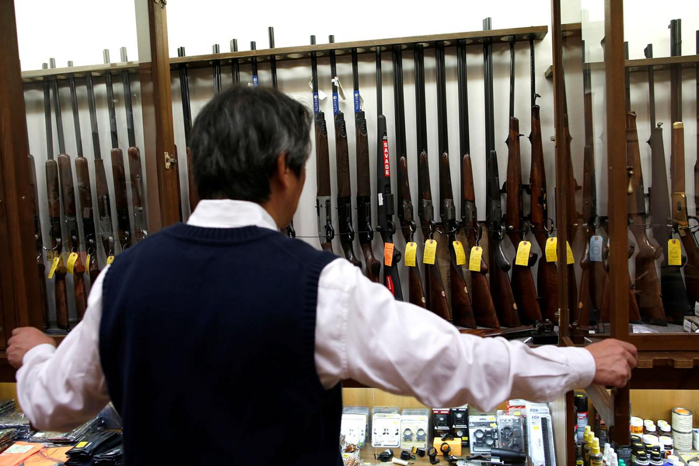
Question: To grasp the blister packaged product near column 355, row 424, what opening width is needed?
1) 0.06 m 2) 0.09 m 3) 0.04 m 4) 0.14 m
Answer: 2) 0.09 m

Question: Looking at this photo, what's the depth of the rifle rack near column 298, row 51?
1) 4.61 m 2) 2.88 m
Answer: 2) 2.88 m

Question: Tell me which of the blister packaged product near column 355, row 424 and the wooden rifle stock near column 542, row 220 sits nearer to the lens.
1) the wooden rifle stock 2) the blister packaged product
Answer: 2) the blister packaged product

